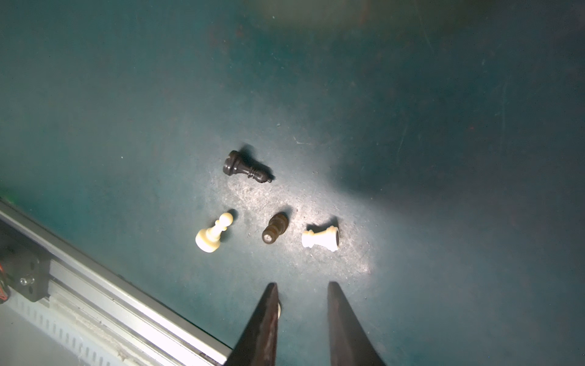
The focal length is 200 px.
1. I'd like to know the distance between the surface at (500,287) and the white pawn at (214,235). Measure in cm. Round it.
22 centimetres
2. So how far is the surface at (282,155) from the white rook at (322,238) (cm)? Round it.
7 centimetres
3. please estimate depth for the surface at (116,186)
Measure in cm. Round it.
21 centimetres
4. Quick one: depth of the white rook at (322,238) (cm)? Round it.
16 centimetres
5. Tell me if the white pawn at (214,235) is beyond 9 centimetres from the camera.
yes
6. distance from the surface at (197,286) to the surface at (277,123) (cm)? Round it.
18 centimetres
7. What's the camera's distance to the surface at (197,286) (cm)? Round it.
21 centimetres
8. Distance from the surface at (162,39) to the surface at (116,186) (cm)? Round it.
14 centimetres
